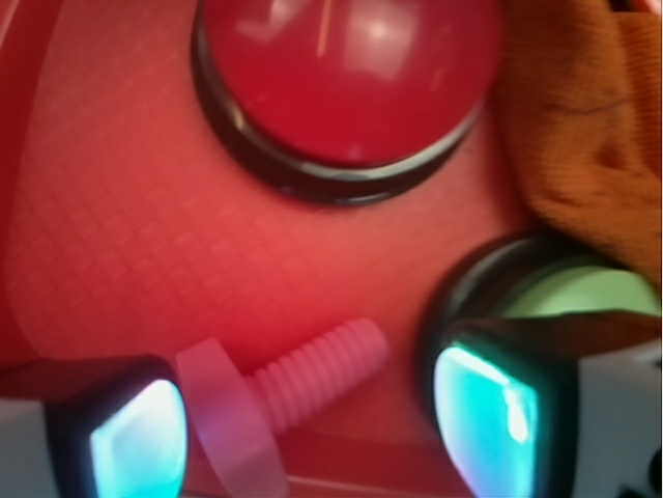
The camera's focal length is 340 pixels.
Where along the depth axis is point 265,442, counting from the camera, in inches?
2.8 in.

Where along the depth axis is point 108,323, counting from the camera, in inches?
4.1 in.

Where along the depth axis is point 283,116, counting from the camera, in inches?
3.0 in.

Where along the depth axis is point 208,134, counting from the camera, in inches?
4.0 in.

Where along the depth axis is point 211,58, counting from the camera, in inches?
3.0 in.

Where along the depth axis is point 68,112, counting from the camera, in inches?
3.9 in.

